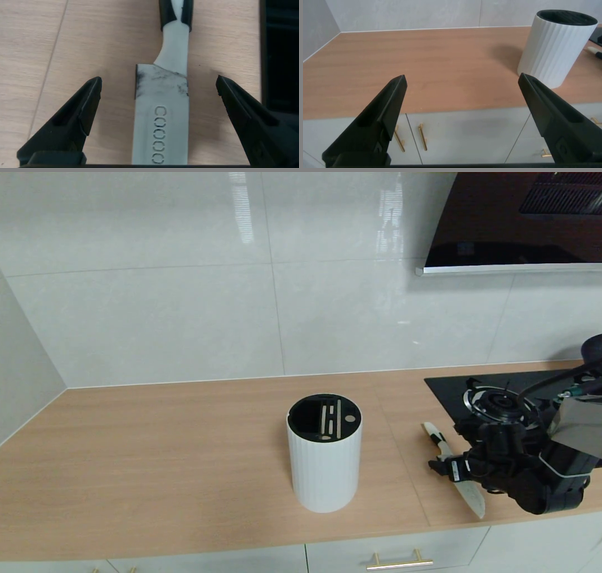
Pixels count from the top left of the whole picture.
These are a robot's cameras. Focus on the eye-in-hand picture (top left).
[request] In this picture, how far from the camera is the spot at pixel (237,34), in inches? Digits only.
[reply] 6.5
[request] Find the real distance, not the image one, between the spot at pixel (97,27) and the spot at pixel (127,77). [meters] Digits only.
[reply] 0.070
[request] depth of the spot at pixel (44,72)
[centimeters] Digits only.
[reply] 16.2
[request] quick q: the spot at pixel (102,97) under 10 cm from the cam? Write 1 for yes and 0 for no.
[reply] 0
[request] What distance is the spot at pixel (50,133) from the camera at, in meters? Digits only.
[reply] 0.075
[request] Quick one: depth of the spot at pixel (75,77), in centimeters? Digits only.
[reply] 16.0
